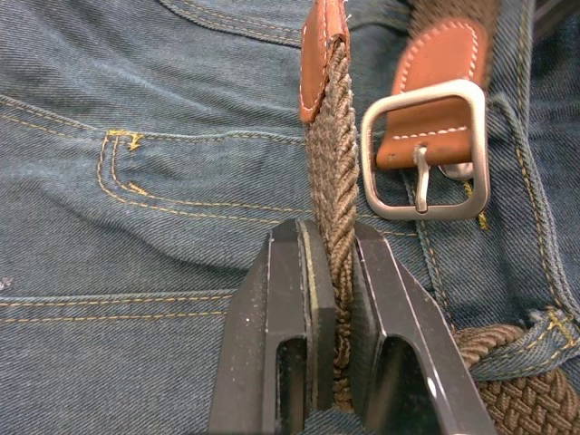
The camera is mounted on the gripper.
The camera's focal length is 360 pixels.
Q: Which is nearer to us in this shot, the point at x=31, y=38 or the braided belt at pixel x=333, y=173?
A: the braided belt at pixel x=333, y=173
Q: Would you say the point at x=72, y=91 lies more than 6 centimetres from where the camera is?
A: yes
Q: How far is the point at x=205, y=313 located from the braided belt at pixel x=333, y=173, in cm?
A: 6.1 centimetres
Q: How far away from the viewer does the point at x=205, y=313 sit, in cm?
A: 10.7 centimetres
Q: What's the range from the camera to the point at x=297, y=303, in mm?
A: 62 millimetres
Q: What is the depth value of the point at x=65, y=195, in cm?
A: 12.4 centimetres
